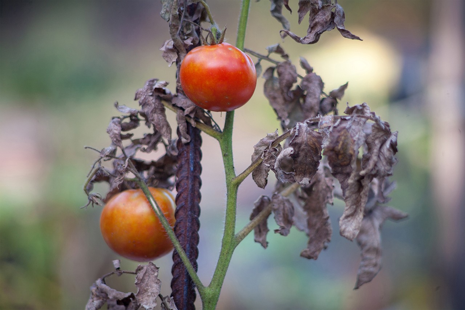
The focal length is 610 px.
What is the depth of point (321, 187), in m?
0.529
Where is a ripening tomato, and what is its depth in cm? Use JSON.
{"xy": [217, 77], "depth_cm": 46.2}
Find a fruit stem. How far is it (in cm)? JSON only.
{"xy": [168, 229], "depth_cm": 48.3}
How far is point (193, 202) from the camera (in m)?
0.505
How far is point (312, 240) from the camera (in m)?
0.526
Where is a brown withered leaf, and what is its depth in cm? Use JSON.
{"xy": [316, 213], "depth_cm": 53.4}
